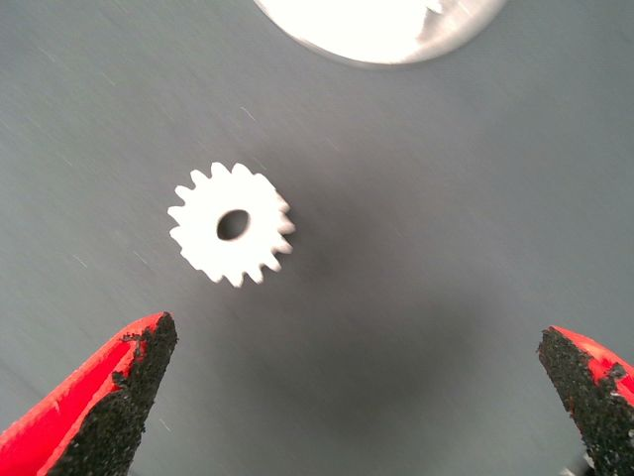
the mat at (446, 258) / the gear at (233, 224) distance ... 10 centimetres
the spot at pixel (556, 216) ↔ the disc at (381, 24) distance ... 12 centimetres
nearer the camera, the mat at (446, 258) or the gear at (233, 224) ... the gear
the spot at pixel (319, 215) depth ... 17 centimetres
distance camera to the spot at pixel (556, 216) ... 19 centimetres
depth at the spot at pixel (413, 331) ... 18 centimetres
